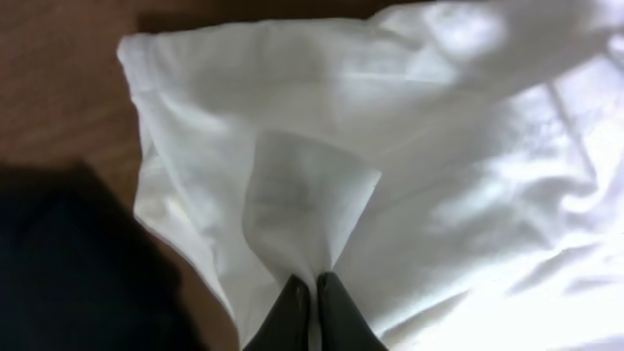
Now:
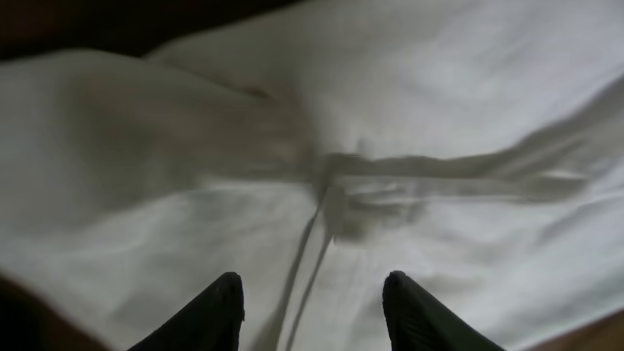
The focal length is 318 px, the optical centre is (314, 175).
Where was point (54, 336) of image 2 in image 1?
[194, 290]
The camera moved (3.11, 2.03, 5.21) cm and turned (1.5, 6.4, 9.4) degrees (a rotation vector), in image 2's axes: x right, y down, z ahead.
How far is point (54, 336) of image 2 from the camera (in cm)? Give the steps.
Same point in image 1: (194, 290)
Lens distortion: small
Without the rotation = (194, 290) rotated by (-1.5, -6.4, -9.4) degrees = (173, 327)
Parallax in x = 173 - 54 = 119 px
Pixels from centre = 173 - 314 = -141 px
Depth = (focal length * move right - pixels from centre * move ahead) / parallax = (318 * 3.11 - (-141) * 5.21) / 119 = (988.98 - (-734.61)) / 119 = 1723.59 / 119 = 14.5 cm
